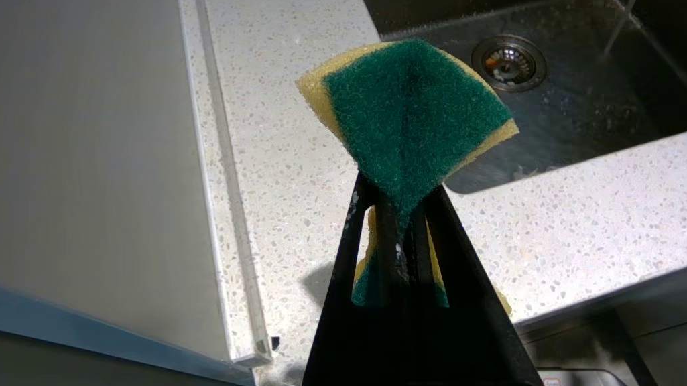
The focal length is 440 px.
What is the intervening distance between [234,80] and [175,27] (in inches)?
2.52

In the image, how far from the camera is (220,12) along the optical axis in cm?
41.6

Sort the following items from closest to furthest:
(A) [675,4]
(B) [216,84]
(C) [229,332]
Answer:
(C) [229,332] → (B) [216,84] → (A) [675,4]

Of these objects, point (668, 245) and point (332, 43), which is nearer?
point (668, 245)

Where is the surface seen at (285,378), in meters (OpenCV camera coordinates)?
(-0.035, 0.113, 0.264)

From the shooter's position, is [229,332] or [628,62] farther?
[628,62]

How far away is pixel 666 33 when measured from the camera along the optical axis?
587mm

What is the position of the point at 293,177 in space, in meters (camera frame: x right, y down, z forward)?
(-0.037, -0.011, 0.328)

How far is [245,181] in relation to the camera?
328 mm

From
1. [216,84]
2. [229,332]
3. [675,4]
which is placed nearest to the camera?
[229,332]

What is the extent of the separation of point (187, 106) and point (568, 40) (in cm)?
61.8

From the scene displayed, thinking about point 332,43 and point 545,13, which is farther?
point 545,13

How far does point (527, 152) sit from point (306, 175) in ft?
1.288

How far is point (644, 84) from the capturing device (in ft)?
1.996

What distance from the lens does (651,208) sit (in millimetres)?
300

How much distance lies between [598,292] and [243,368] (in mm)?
230

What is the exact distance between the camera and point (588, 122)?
1.978 feet

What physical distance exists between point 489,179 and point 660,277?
307 millimetres

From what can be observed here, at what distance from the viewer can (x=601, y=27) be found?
667mm

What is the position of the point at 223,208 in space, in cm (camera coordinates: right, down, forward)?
(-7.6, 1.0, 27.7)

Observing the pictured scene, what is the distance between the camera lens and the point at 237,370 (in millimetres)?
252

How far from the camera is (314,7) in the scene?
41.8 centimetres

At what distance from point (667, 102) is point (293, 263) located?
0.592 m
